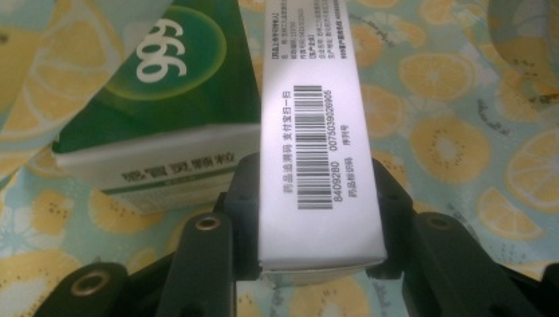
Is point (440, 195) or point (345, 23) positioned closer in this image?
point (345, 23)

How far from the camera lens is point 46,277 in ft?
0.472

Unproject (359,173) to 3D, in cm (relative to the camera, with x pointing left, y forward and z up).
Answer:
(-1.7, 6.2, -0.3)

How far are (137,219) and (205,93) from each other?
9.4 cm

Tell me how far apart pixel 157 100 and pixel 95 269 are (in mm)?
65

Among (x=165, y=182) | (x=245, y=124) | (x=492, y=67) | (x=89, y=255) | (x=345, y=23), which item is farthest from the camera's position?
(x=492, y=67)

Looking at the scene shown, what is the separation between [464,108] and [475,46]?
0.208 feet

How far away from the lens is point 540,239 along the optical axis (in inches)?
6.71

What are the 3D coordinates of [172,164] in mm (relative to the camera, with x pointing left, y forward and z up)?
(43, 116, -2)

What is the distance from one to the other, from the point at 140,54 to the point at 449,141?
0.192 m

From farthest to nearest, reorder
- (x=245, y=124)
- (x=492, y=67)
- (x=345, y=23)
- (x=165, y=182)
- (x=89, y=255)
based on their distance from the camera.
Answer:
(x=492, y=67), (x=89, y=255), (x=165, y=182), (x=245, y=124), (x=345, y=23)

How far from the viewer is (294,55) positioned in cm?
7.6

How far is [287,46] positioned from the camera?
0.254ft

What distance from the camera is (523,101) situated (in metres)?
0.210

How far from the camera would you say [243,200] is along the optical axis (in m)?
0.073

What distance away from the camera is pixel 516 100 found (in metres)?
0.210

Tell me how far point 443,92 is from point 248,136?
0.562ft

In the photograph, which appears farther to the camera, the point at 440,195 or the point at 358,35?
the point at 358,35

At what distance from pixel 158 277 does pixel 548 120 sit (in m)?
0.262

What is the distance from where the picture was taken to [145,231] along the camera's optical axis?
160 mm

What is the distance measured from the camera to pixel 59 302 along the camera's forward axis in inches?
2.07

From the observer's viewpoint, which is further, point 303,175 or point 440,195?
point 440,195

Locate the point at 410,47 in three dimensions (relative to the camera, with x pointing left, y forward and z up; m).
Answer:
(-0.104, 0.229, 0.088)
